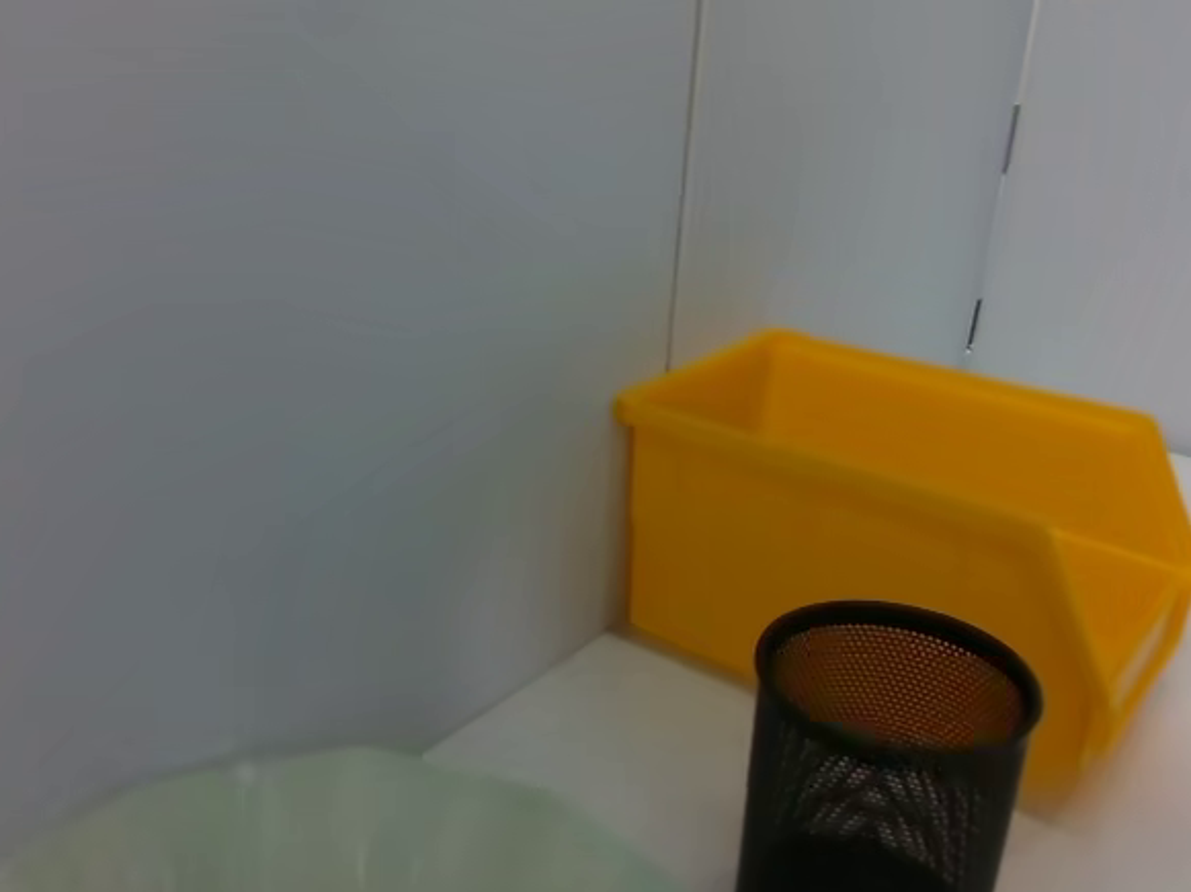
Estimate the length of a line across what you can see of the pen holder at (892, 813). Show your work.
True size ~ 7.6 cm
Edge pixels: (748, 783), (1014, 806)
Size in pixels = sqrt((1014 - 748)**2 + (806 - 783)**2) = 267 px
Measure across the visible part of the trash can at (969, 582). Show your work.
True size ~ 24.1 cm
Edge pixels: (625, 502), (1182, 633)
Size in pixels = sqrt((1182 - 625)**2 + (633 - 502)**2) = 572 px
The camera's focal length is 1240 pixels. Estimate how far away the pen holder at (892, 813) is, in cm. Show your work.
Distance from the camera = focal length * true size / size in pixels = 1240 * 7.6 / 267 = 35.3 cm
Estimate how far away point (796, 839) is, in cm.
37.1
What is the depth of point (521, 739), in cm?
51.2
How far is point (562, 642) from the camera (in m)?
0.560
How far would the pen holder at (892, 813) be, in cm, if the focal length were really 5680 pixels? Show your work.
Distance from the camera = focal length * true size / size in pixels = 5680 * 7.6 / 267 = 161.7 cm
